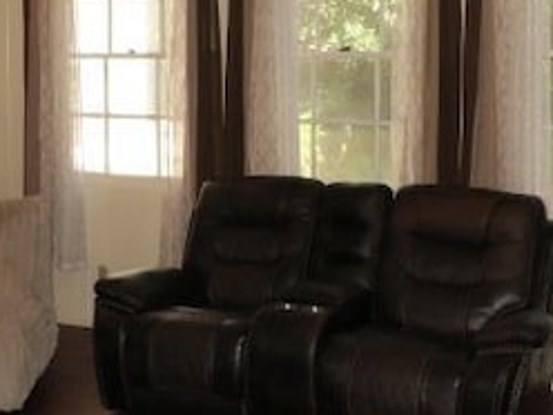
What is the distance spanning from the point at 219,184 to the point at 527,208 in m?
1.43

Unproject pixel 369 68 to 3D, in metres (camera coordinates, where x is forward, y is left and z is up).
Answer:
(5.46, -0.45, 0.67)

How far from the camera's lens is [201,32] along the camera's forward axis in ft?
18.4

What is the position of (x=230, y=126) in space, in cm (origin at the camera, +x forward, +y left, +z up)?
(557, 23, 40)

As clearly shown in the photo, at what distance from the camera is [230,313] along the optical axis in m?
4.72

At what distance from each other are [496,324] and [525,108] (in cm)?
118

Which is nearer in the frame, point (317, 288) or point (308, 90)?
point (317, 288)

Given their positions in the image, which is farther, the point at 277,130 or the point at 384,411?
the point at 277,130

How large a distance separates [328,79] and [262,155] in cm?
50

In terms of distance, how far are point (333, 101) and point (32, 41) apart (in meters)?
1.71

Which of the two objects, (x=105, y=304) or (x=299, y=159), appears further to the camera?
(x=299, y=159)

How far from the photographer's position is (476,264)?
4494 mm

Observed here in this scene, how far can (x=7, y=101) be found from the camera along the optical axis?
6.49m

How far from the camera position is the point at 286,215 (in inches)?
195

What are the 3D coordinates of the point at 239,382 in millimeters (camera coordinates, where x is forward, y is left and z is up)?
(4355, 142, -669)

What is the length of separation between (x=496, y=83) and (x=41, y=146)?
2.53m

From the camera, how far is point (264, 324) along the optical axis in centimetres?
430

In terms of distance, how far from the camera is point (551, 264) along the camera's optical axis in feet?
14.5

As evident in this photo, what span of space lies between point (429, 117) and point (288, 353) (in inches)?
56.6

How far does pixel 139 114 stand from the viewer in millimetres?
6081

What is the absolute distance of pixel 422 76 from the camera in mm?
5088
